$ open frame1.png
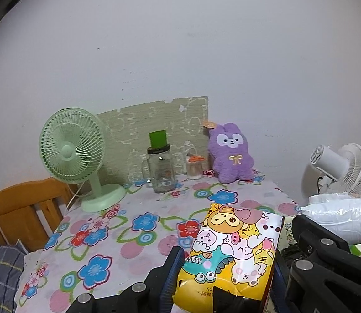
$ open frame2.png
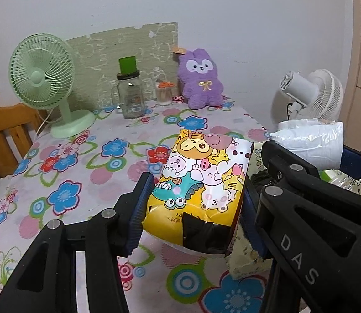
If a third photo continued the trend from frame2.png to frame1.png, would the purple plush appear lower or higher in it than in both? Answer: lower
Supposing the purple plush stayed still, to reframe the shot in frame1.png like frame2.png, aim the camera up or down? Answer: down
